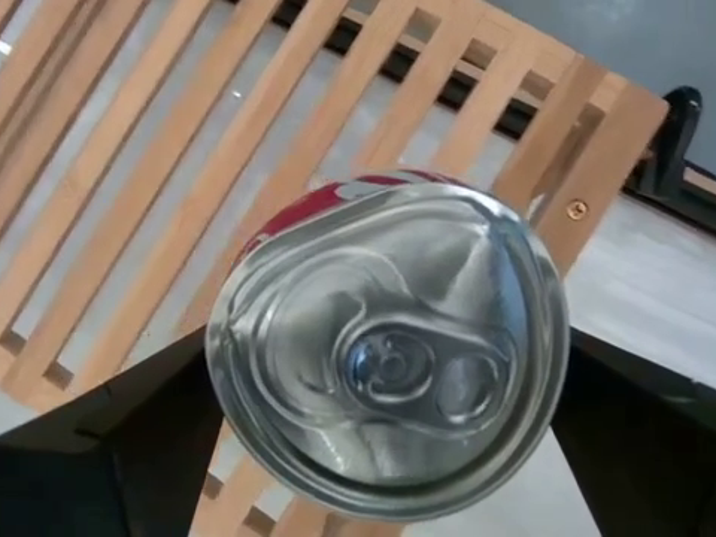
[INFO] width across the canned beverage: 2.4 inches
[INFO] the canned beverage depth: 3.2 inches
